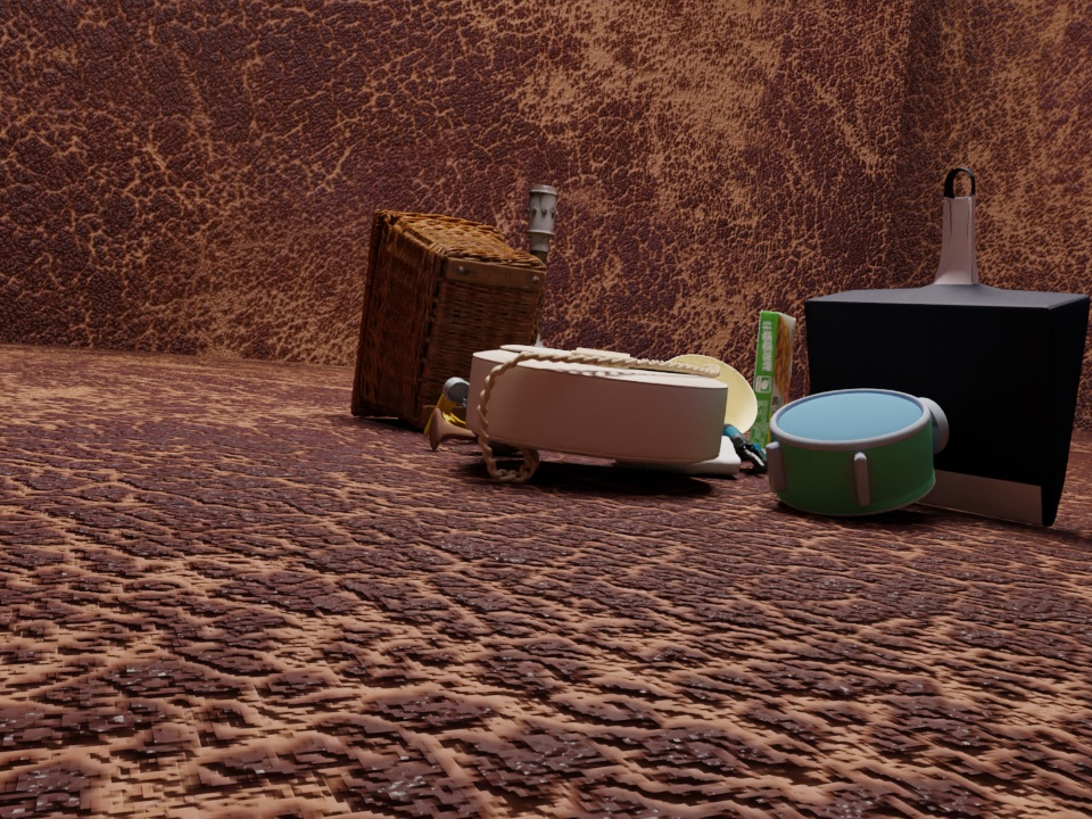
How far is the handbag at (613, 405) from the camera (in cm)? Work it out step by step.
Edge pixels: (468, 414), (724, 414)
Real size: about 21.3 cm
Size in the image = 724 - 468 = 256 px
Focal length: about 1040 px
Depth = focal length * real size / size in the image = 1040 * 21.3 / 256 = 86.5 cm
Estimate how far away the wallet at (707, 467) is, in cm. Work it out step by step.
Edge pixels: (615, 461), (740, 467)
Real size: about 11.7 cm
Size in the image = sqrt((740 - 615)^2 + (467 - 461)^2) = 125 px
Depth = focal length * real size / size in the image = 1040 * 11.7 / 125 = 97.3 cm
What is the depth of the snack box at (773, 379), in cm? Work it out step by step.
Edge pixels: (776, 312), (764, 447)
Real size: about 16.2 cm
Size in the image = sqrt((776 - 764)^2 + (447 - 312)^2) = 136 px
Depth = focal length * real size / size in the image = 1040 * 16.2 / 136 = 123.9 cm
